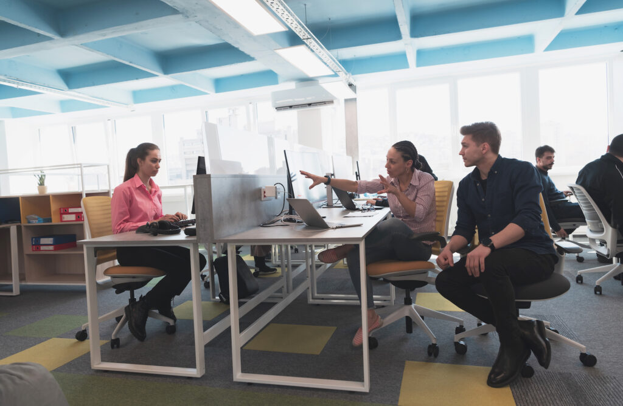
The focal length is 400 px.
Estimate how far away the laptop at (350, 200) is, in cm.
322.3
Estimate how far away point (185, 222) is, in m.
2.469
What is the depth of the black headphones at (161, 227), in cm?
218.9
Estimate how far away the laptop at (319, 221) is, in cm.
209.0
